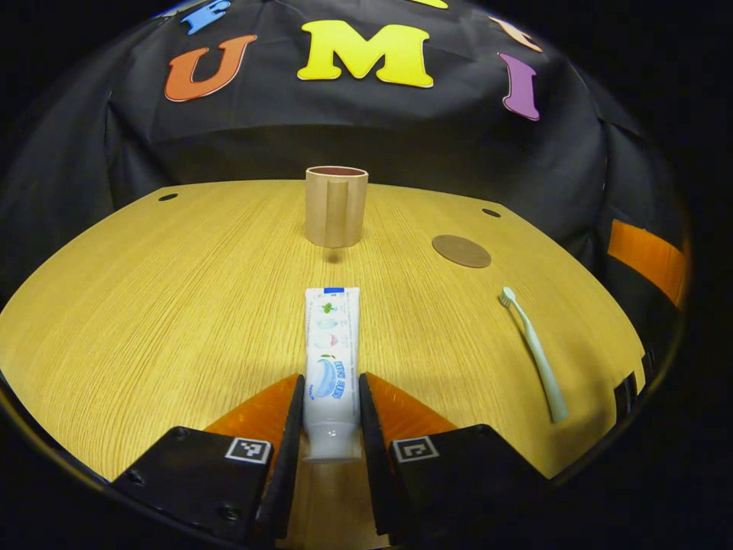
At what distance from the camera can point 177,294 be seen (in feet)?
0.604

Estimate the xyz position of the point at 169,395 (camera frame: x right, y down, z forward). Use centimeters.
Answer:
(-12.9, 9.3, 10.5)

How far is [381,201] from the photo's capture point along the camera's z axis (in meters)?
0.479

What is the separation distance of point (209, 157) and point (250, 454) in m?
0.709

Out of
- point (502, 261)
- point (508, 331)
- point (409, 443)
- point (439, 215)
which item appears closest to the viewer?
point (409, 443)

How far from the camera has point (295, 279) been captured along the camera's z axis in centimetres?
23.3

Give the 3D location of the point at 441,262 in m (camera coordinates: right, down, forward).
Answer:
(0.098, -0.019, 0.306)

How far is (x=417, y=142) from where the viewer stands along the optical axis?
52.7 centimetres

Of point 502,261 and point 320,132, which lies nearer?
point 502,261

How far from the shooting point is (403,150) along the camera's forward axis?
541 mm

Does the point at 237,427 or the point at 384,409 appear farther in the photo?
the point at 384,409

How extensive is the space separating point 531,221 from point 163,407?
3.172 ft

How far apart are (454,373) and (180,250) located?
13.46 inches

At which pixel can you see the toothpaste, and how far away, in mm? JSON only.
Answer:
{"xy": [330, 359], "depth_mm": 138}

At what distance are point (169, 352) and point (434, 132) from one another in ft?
2.272

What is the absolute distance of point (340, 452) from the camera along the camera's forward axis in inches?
3.54

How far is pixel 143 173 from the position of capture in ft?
1.442

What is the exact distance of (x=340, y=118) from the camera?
0.469 m

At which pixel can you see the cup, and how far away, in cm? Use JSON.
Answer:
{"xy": [336, 206], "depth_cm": 24.1}
